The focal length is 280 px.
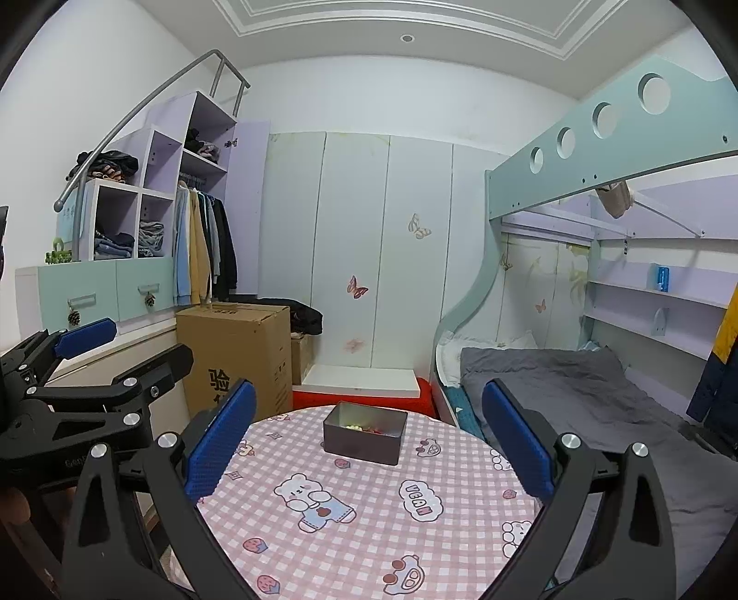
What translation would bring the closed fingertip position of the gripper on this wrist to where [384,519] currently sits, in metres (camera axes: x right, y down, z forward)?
(0.023, 0.276, 0.189)

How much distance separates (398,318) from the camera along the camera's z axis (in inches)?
66.94

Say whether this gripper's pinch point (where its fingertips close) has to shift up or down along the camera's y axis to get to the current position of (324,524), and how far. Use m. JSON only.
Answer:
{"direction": "down", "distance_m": 0.274}

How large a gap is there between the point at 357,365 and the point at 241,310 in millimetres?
862

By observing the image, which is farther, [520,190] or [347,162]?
[347,162]

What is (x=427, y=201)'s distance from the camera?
159.6 cm

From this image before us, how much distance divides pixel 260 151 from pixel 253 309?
103.8 cm

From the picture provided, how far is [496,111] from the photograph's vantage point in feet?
4.94

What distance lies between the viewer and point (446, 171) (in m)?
1.57

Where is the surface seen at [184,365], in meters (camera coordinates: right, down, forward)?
(-0.099, 0.035, 0.128)

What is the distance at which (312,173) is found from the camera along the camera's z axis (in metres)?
1.59

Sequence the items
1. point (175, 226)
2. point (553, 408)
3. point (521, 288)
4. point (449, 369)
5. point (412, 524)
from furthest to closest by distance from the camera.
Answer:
point (521, 288) → point (449, 369) → point (175, 226) → point (553, 408) → point (412, 524)

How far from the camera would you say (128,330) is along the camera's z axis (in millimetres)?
826

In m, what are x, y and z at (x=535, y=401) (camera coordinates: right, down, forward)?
(0.721, 0.434, 1.022)

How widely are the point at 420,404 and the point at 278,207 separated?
1394 millimetres

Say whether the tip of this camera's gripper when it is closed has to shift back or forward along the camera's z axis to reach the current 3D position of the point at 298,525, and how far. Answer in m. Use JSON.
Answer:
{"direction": "forward", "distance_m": 0.165}

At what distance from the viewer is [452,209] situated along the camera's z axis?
159.7cm

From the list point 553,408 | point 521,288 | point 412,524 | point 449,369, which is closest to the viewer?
point 412,524

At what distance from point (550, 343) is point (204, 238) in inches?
87.22

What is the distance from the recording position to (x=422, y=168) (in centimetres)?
157.0

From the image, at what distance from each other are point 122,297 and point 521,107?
2568mm

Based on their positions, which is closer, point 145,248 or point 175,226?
point 145,248

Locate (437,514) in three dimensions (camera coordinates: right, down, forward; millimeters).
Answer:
(103, 316, 325)

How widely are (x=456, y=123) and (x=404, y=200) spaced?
2.211 ft

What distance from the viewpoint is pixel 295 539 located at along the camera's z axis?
0.876ft

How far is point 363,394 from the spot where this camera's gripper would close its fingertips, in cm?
138.4

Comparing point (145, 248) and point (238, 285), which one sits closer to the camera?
point (145, 248)
